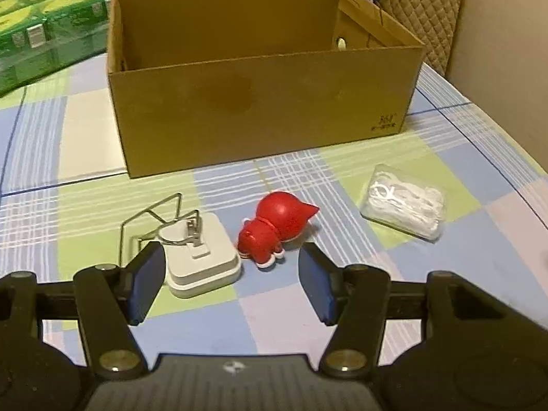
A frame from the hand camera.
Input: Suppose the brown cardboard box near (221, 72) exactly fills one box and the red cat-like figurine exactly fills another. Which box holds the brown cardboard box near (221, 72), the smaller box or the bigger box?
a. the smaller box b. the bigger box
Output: b
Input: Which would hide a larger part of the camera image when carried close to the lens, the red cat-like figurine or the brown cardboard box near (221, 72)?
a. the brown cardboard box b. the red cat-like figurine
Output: a
